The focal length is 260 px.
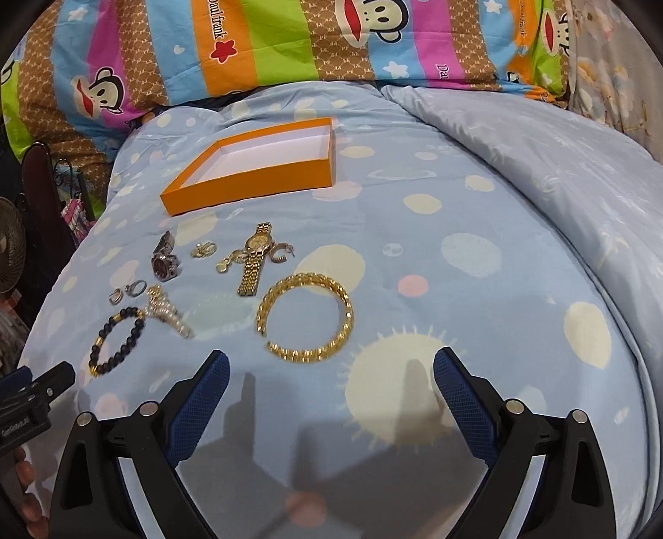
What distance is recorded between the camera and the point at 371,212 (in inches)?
8.73

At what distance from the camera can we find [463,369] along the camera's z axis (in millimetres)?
88

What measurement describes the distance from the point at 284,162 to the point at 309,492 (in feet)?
1.157

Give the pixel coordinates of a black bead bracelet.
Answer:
[115, 341]

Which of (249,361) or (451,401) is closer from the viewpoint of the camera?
(451,401)

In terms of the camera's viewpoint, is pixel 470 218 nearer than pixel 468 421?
No

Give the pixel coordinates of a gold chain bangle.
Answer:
[305, 318]

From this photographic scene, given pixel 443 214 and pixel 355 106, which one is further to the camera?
pixel 355 106

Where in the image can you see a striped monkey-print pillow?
[288,41]

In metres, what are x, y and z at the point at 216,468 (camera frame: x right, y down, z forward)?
(-0.057, 0.098, 0.095)

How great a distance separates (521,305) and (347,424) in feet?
0.421

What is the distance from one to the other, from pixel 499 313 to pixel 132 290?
0.296 m

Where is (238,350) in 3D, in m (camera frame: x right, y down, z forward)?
(-0.055, 0.047, 0.144)

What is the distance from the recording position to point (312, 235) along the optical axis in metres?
0.209

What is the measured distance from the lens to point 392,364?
127 millimetres

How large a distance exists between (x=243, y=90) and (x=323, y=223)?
0.571 metres

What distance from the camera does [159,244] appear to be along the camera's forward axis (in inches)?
9.21

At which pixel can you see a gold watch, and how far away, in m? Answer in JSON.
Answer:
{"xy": [254, 263], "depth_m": 0.189}

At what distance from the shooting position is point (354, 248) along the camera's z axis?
0.191m

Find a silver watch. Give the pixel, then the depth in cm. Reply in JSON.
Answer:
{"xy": [165, 259], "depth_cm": 19.5}

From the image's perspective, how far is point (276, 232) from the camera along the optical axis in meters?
0.217

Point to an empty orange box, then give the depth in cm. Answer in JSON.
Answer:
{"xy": [250, 182], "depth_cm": 25.4}

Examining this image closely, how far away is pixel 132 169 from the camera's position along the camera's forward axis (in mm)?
544
